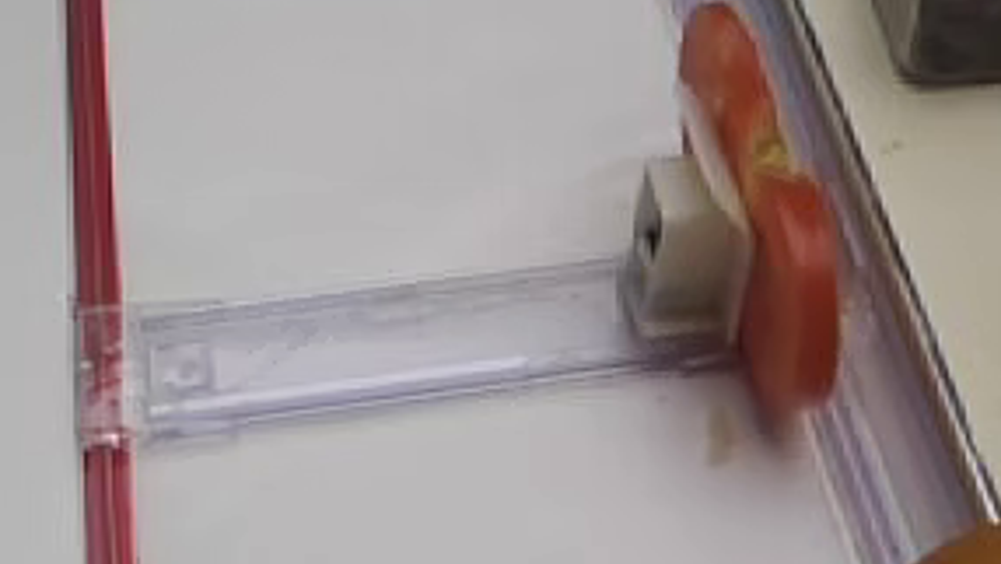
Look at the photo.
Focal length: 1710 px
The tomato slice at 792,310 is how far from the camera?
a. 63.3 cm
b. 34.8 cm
b. 34.8 cm
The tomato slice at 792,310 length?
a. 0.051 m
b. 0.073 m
a. 0.051 m
